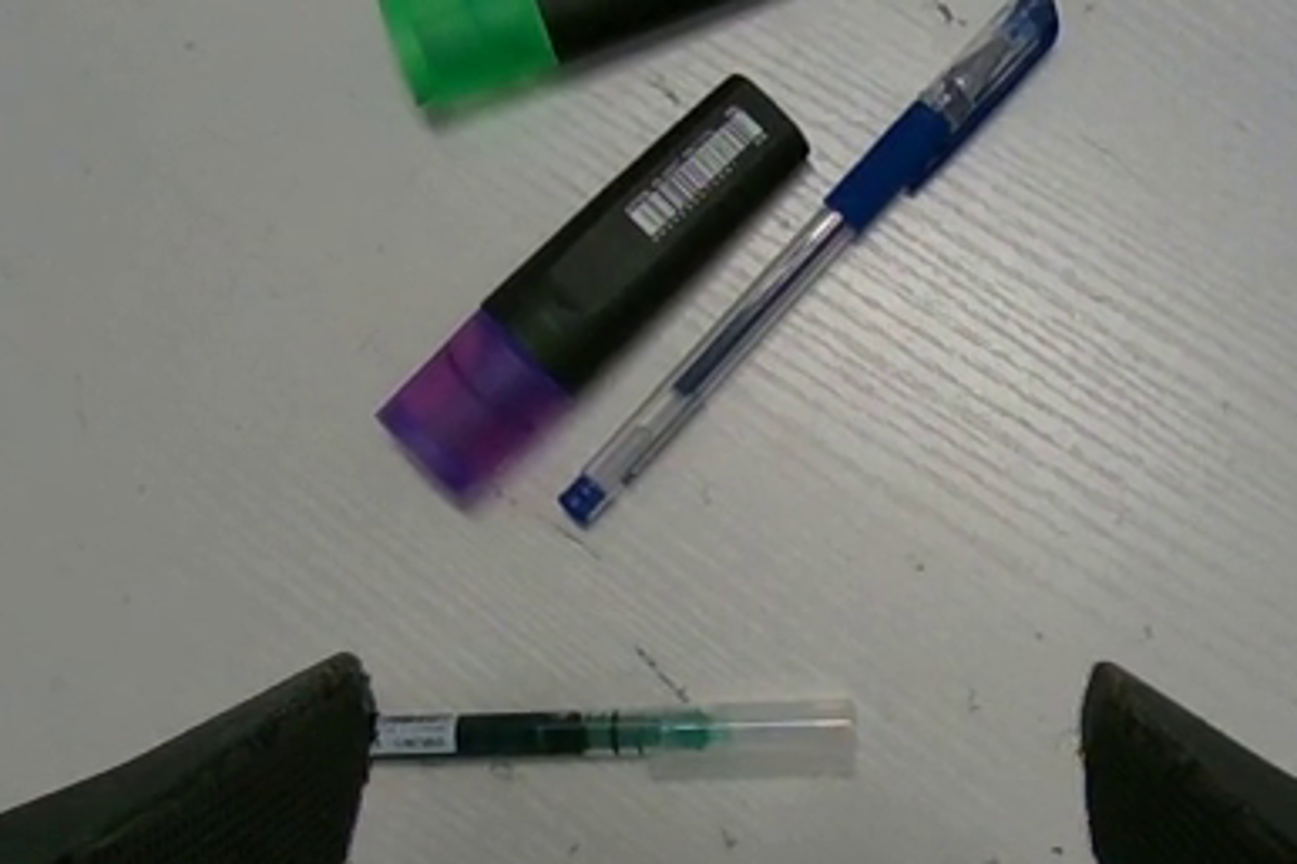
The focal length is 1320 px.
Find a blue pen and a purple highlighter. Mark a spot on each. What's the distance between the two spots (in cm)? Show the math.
Blue pen: pixel (1013, 45), depth ≈ 27.5 cm
Purple highlighter: pixel (549, 331), depth ≈ 26.8 cm
Gap in the image plane ≈ 11.4 cm
Depth gap = 27.5 − 26.8 = 0.7 cm
Total distance = √(gap in the image plane² + depth gap²) = √(11.4² + 0.7²) = 11.4 cm
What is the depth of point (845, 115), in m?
0.282
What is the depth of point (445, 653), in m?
0.283
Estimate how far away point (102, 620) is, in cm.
28.8
